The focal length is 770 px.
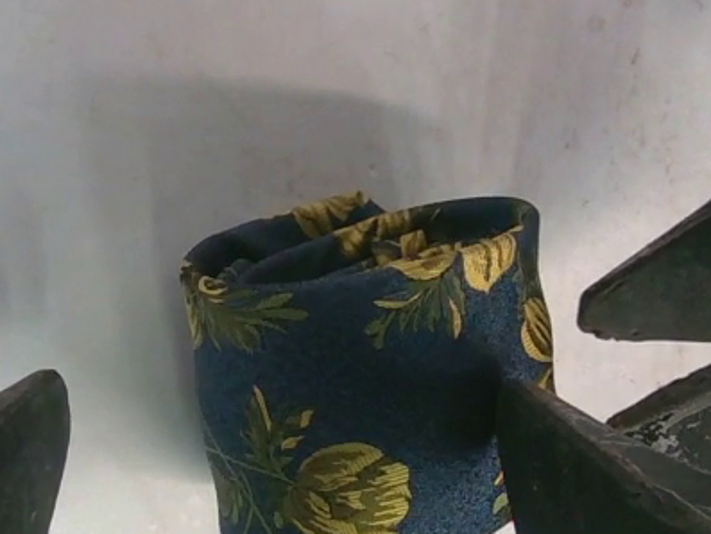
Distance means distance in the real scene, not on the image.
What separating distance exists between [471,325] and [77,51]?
0.10 meters

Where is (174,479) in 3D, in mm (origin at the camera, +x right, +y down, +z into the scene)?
(-44, 51, 181)

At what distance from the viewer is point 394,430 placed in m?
0.14

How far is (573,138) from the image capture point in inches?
9.79

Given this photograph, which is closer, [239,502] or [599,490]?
[599,490]

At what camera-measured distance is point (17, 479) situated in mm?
115

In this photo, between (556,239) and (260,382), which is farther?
(556,239)

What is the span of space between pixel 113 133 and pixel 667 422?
0.13 metres

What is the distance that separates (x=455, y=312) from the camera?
0.14 meters

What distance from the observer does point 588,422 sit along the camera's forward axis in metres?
0.12

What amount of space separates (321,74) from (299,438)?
9.9 centimetres

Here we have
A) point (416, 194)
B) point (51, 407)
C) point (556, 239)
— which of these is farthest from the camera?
point (556, 239)

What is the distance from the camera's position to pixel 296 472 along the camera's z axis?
0.14 meters

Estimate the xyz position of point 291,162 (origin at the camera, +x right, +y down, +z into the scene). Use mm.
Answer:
(-16, -26, 192)

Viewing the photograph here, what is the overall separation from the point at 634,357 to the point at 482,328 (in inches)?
6.13

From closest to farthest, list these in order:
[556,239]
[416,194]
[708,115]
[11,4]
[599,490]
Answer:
[599,490]
[11,4]
[416,194]
[556,239]
[708,115]

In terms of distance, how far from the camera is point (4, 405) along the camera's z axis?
11.8 centimetres

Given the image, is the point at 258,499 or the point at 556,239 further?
the point at 556,239

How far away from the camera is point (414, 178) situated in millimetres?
214

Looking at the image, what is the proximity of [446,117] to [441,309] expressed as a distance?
0.320ft

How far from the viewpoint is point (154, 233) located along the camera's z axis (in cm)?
17.3

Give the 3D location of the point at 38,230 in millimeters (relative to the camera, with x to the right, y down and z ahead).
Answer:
(-67, -8, 159)

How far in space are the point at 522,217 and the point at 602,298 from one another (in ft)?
0.19
